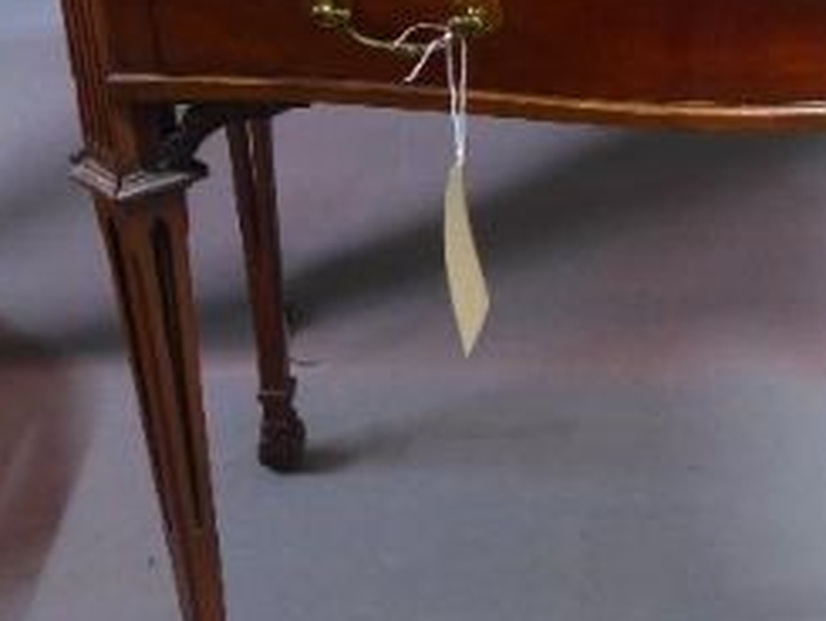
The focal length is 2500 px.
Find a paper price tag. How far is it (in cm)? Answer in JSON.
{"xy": [463, 261], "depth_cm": 163.5}
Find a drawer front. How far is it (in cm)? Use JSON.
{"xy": [709, 8], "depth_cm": 158.0}
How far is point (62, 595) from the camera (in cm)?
211.4
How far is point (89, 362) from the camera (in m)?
2.393
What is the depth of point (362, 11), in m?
1.583
